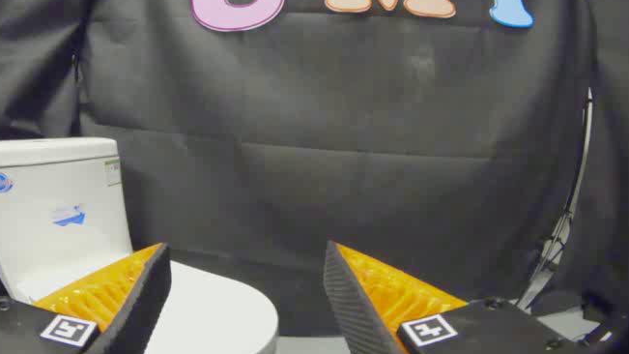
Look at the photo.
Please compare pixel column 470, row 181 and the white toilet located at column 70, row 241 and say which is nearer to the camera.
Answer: Pretty sure it's the white toilet located at column 70, row 241.
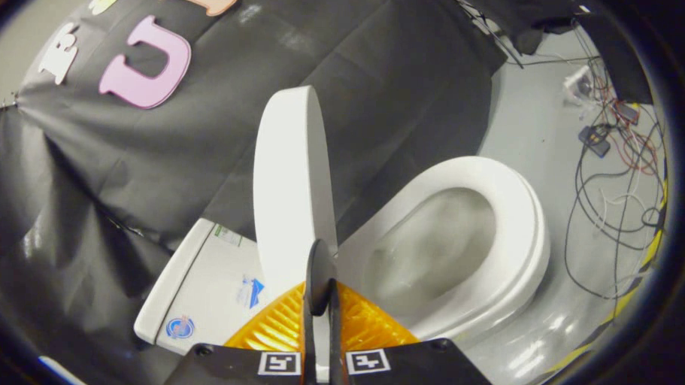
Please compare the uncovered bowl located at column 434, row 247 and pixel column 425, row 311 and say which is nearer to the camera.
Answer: Pretty sure it's pixel column 425, row 311.
